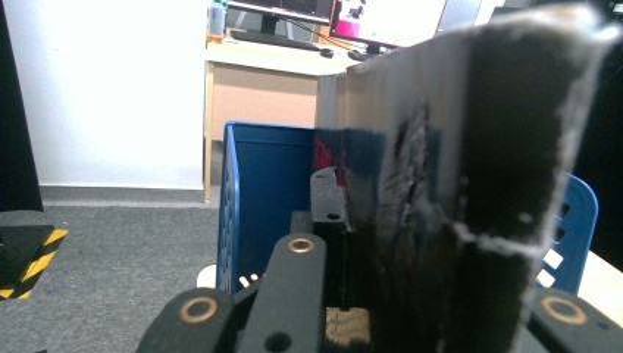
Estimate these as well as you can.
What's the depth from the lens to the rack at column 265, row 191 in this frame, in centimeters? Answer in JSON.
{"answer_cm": 23.3}
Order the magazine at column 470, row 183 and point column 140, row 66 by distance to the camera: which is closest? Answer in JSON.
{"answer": "magazine at column 470, row 183"}
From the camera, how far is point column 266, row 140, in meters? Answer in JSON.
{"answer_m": 0.215}
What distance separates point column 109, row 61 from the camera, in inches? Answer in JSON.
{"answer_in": 46.1}
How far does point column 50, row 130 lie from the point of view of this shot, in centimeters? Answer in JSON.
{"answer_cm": 124.2}
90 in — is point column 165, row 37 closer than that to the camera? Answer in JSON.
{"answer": true}
